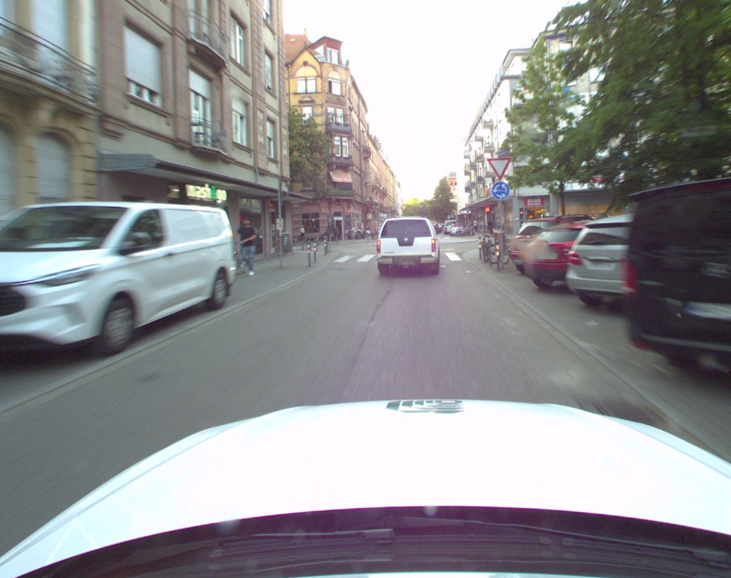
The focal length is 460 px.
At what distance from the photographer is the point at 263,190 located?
20.0m

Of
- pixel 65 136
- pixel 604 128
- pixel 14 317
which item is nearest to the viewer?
pixel 14 317

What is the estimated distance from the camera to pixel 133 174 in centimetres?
1284

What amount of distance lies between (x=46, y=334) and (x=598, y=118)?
12.3 metres

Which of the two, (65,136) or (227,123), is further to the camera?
(227,123)

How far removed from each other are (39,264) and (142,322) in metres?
1.56

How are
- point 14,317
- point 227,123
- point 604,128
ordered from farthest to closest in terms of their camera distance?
1. point 227,123
2. point 604,128
3. point 14,317

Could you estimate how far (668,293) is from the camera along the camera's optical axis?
13.2 ft

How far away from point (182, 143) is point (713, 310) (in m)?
15.2

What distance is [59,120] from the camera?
10.4m

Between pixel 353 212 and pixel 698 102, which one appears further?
pixel 353 212

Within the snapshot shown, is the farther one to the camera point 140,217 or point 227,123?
point 227,123

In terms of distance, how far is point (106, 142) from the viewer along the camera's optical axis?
469 inches

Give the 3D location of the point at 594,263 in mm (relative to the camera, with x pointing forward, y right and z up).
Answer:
(7100, 3682, 408)

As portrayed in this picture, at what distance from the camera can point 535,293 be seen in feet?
31.0

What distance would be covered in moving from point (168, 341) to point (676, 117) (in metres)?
12.3

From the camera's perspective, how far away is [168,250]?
726 centimetres

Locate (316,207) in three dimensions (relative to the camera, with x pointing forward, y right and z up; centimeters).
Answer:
(4896, -491, 859)

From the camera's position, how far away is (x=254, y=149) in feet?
71.7

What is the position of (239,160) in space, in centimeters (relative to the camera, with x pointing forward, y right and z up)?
(2013, -533, 551)

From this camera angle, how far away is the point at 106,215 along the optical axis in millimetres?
6864

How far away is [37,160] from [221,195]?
6955 millimetres

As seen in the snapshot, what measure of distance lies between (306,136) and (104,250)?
127ft
